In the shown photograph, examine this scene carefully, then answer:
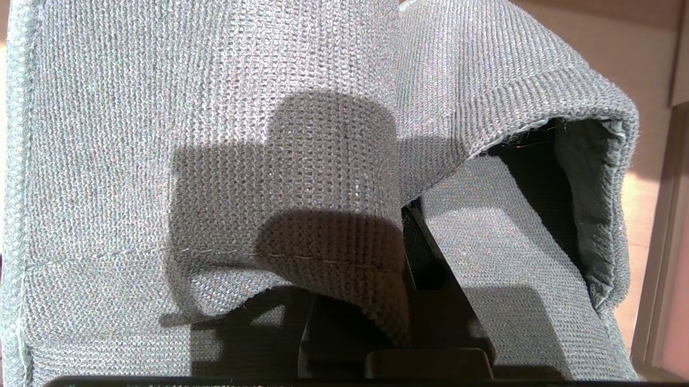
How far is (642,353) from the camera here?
566 millimetres

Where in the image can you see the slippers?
(225, 160)

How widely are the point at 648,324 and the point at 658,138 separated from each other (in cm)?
31.7

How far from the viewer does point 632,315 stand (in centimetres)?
58.3

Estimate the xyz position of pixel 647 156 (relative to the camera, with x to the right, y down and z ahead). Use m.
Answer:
(0.523, -0.066, 0.599)

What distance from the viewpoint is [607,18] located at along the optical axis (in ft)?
2.006

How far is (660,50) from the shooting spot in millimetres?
610

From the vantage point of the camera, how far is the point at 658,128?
60.2 cm

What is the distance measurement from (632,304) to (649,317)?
1.10 inches

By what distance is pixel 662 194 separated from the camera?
58.9 cm

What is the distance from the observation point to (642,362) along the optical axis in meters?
0.563

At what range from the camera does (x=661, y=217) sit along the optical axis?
0.585 metres

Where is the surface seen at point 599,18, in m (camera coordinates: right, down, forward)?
(0.449, -0.313, 0.611)
